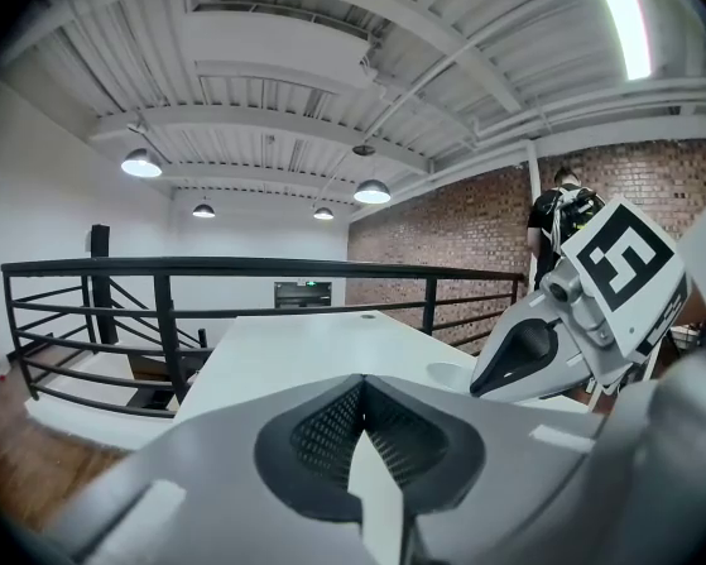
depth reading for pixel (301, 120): 2.1m
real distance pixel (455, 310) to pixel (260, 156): 4.6m
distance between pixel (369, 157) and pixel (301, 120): 1.5m
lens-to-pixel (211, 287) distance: 4.6m
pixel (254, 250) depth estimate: 5.1m
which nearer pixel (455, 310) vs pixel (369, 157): Pixel (455, 310)
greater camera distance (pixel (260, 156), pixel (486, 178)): Pixel (260, 156)
